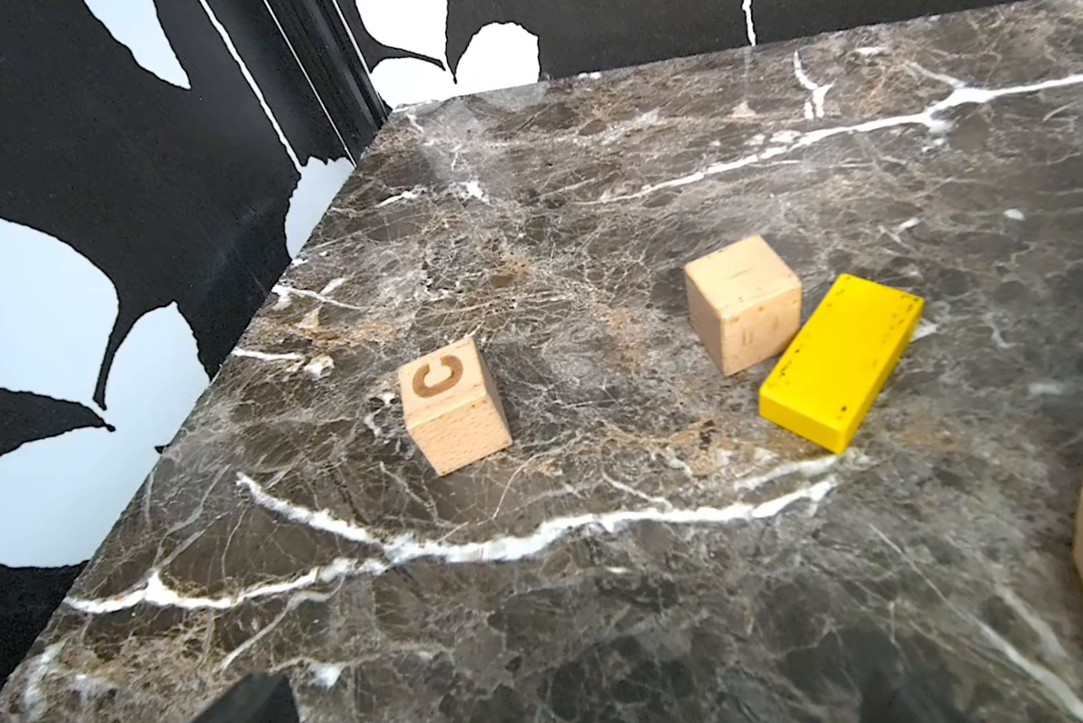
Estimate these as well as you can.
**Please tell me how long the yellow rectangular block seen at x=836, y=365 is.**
58 mm

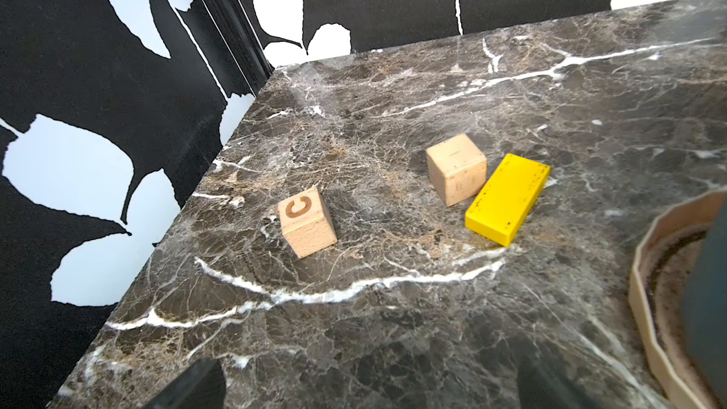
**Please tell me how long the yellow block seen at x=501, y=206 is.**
59 mm

